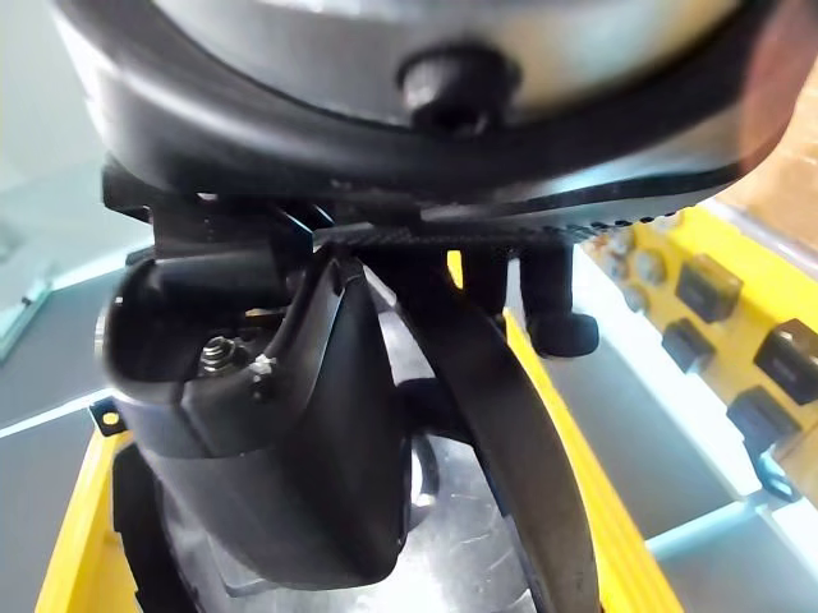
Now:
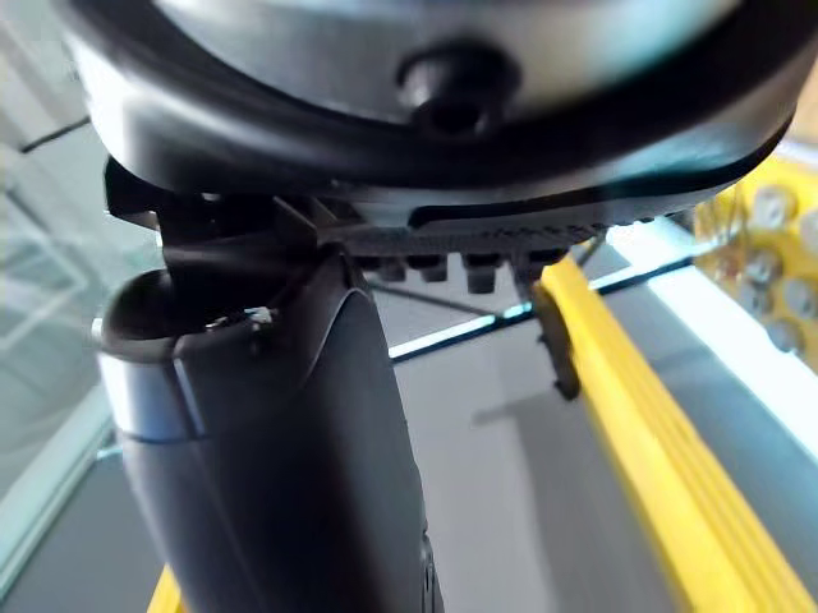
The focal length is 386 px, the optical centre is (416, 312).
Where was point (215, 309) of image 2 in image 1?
on the gripper
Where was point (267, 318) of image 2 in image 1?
moved
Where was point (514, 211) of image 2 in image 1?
on the gripper
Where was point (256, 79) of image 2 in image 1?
on the gripper
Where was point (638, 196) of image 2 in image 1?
on the gripper
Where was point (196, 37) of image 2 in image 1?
on the gripper
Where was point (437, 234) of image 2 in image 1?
on the gripper
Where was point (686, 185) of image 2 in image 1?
on the gripper
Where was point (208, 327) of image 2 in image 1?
on the gripper
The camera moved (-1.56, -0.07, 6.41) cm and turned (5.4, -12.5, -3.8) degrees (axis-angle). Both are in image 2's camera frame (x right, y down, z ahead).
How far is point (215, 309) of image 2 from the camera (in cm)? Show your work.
In image 1: it moves with the camera, so can't triangulate
Estimated depth ≈ 6.5 cm
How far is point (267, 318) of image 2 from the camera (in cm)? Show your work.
In image 1: it moved, so can't triangulate
Estimated depth ≈ 5.5 cm
